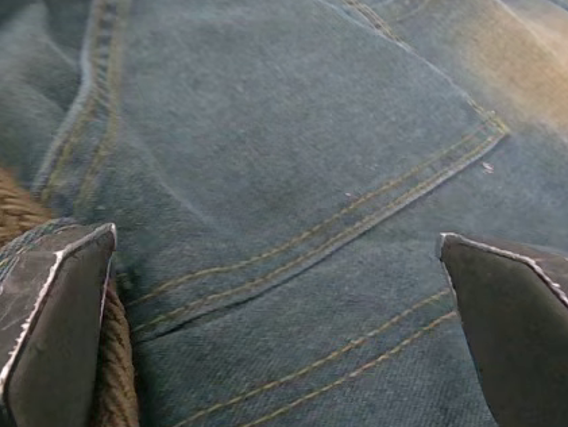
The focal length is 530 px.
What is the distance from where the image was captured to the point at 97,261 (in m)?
0.10

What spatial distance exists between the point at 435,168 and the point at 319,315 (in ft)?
0.28

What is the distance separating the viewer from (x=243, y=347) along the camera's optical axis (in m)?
0.13

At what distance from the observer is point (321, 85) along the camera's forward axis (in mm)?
207

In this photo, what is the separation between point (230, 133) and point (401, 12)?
13.4 centimetres

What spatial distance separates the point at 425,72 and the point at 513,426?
18.1 centimetres

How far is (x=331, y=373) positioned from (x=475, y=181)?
0.352ft

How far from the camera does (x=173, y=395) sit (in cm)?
11.4

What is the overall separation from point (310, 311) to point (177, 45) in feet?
0.36

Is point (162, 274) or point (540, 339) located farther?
point (162, 274)

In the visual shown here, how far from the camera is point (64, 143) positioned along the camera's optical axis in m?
0.14

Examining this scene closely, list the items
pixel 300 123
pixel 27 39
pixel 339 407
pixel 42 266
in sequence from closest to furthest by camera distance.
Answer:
pixel 42 266 < pixel 339 407 < pixel 27 39 < pixel 300 123

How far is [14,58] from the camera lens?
15.4 centimetres

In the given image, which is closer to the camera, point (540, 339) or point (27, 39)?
point (540, 339)

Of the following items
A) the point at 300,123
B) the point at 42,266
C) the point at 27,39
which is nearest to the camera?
the point at 42,266

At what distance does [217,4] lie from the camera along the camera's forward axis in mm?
216

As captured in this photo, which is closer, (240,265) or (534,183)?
(240,265)

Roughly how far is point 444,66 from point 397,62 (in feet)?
0.10

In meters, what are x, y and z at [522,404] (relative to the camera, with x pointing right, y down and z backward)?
(0.035, 0.028, -0.083)

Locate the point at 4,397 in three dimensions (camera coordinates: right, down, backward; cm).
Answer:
(-3.1, 2.0, -5.7)

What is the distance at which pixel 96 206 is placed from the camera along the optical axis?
0.437 ft

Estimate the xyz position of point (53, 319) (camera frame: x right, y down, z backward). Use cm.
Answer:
(-3.0, 1.4, -6.8)

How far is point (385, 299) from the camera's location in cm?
15.2
